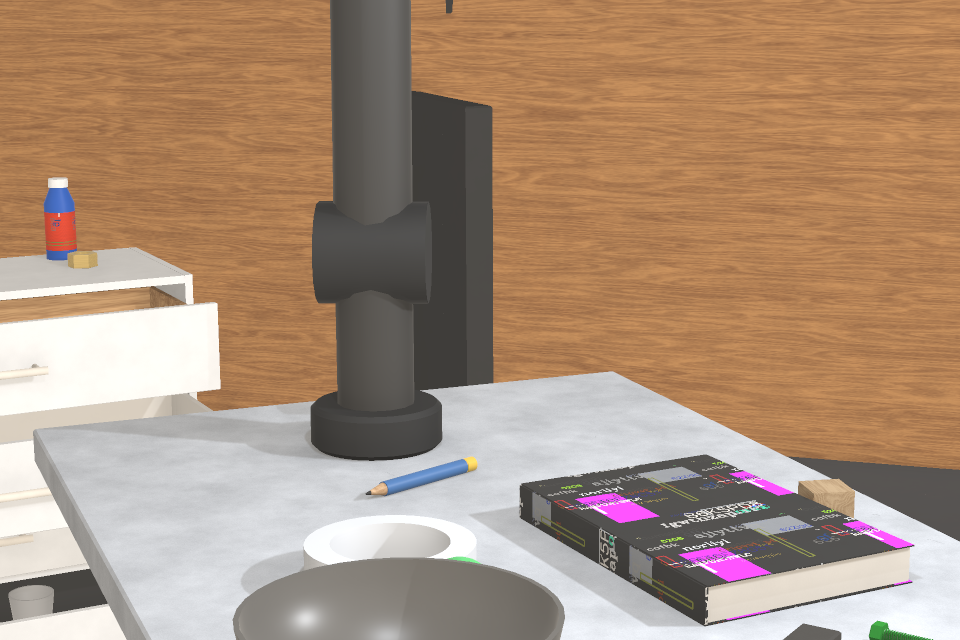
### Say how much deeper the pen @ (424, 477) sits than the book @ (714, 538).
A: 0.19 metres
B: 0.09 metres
A: 0.19 metres

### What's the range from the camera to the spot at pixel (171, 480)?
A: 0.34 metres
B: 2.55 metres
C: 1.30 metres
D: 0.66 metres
C: 1.30 metres

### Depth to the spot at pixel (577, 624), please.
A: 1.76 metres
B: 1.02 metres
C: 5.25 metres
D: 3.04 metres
B: 1.02 metres

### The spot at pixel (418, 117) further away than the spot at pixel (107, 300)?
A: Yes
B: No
A: Yes

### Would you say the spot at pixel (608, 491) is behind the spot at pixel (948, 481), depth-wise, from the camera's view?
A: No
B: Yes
A: No

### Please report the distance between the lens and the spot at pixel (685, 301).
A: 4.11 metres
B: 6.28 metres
A: 4.11 metres

